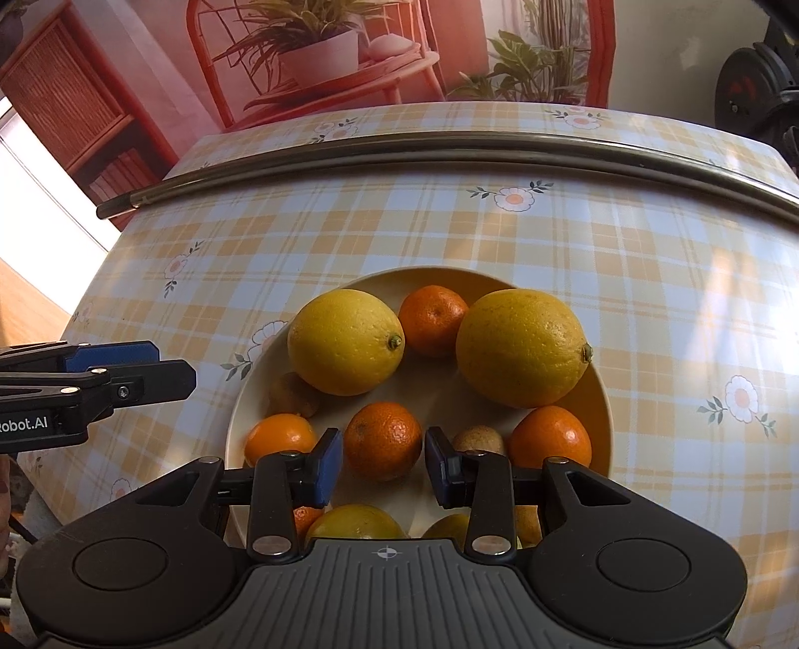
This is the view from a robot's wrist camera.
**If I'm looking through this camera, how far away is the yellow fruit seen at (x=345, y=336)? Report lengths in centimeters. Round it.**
About 17 centimeters

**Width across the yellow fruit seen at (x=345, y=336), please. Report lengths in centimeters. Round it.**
About 6 centimeters

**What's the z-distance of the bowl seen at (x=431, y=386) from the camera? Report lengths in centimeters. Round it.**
About 20 centimeters

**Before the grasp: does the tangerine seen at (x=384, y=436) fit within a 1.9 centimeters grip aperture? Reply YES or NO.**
NO

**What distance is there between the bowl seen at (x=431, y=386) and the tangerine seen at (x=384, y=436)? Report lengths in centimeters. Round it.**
About 6 centimeters

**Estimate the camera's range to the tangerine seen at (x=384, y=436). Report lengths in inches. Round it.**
About 6 inches

